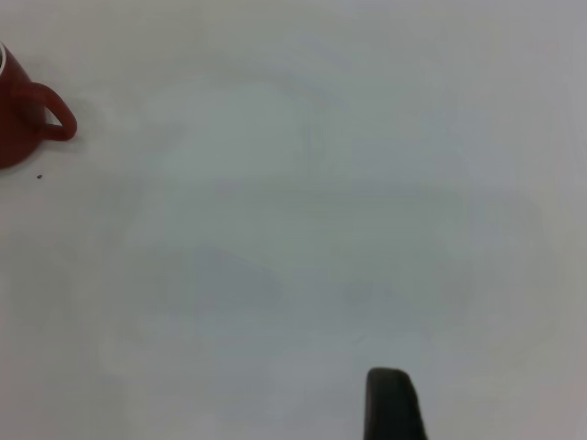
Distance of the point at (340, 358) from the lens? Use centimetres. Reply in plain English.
The range from the camera to the point at (340, 358) is 50.0 centimetres.
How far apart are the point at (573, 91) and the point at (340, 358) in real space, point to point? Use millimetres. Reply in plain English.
From the point at (573, 91) to the point at (340, 358) it is 350 millimetres.
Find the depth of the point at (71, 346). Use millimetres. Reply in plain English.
The point at (71, 346) is at a depth of 502 millimetres.
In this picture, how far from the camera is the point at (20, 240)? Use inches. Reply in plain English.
In camera coordinates, the point at (20, 240) has a depth of 21.6 inches.
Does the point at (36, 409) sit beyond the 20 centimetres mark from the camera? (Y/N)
Y
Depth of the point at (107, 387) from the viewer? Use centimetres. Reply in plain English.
The point at (107, 387) is at a depth of 48.7 centimetres.
